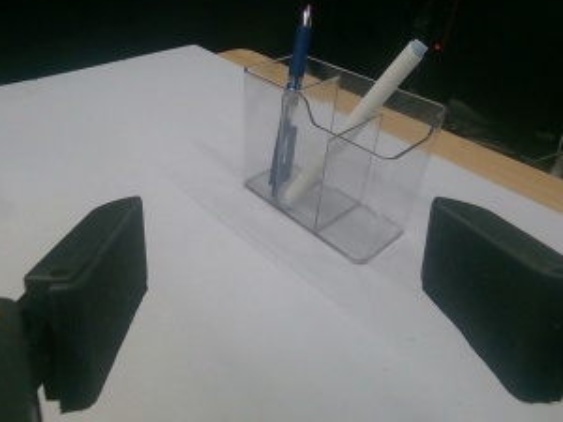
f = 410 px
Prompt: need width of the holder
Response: 132mm

